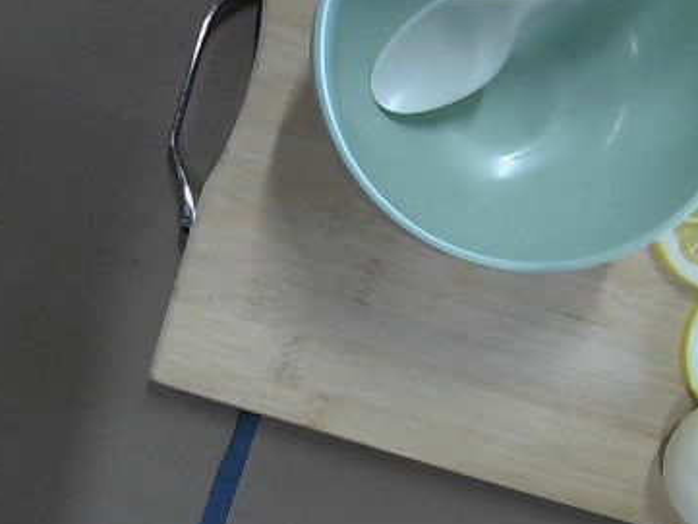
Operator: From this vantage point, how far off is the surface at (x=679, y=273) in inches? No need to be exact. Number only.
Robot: 14
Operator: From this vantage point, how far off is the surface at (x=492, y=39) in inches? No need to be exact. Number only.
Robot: 12
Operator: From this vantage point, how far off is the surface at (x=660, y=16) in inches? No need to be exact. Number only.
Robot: 12
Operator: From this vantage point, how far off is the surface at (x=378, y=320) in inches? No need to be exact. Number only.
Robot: 14
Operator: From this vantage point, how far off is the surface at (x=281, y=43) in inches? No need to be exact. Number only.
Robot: 13
